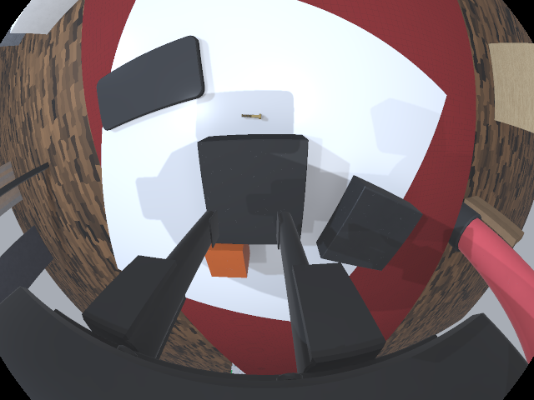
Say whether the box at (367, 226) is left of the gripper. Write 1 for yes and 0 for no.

0

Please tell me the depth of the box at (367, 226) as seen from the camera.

I'd estimate 19.5 cm.

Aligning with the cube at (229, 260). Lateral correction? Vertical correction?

Translate 2.8 cm to the left and 6.7 cm down.

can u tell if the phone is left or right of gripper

I'm going with left.

